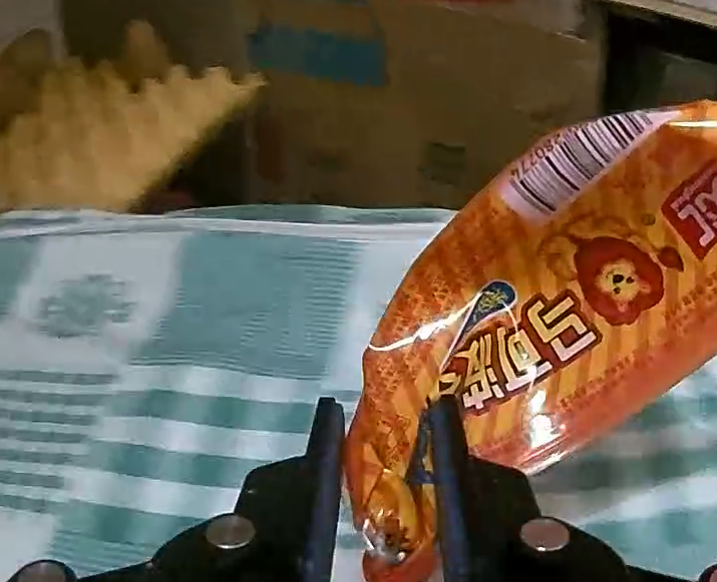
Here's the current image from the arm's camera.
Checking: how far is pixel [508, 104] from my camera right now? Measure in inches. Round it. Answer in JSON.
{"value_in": 21}

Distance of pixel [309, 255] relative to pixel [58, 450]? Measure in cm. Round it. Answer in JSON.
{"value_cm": 14}

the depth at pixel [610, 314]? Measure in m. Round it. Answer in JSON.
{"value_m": 0.12}

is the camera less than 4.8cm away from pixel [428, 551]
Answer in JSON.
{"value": false}

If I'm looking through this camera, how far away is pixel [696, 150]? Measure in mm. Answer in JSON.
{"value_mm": 113}

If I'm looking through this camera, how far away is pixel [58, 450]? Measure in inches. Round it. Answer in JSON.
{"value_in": 8}

